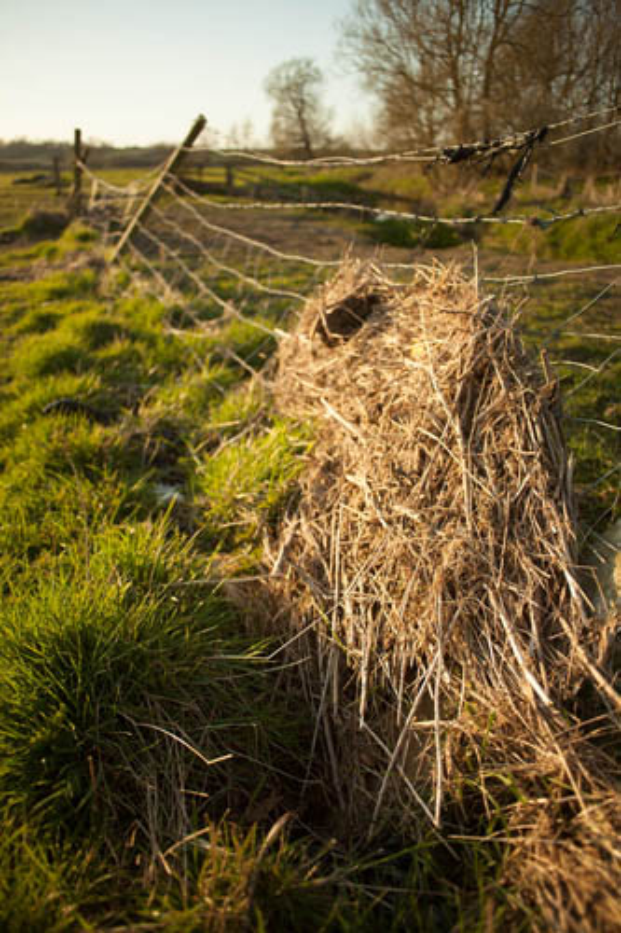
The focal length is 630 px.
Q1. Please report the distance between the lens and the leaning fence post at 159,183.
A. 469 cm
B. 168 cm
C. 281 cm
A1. A

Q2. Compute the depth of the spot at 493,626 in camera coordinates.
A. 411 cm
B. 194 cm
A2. B

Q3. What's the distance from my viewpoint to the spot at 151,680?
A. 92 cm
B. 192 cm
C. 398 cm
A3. B

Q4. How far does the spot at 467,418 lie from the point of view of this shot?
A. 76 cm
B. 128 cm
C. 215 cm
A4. C

